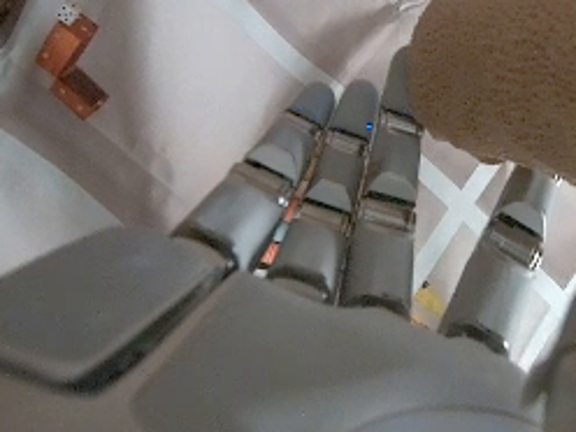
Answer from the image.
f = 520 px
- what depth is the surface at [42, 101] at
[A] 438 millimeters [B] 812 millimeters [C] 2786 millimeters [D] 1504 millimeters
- A
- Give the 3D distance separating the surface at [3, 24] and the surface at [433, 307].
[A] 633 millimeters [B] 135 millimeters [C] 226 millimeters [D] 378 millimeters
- D
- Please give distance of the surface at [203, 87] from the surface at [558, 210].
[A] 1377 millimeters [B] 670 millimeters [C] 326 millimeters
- C
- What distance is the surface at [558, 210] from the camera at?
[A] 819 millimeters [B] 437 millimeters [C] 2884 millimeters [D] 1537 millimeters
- B
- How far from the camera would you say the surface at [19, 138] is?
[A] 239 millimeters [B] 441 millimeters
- B
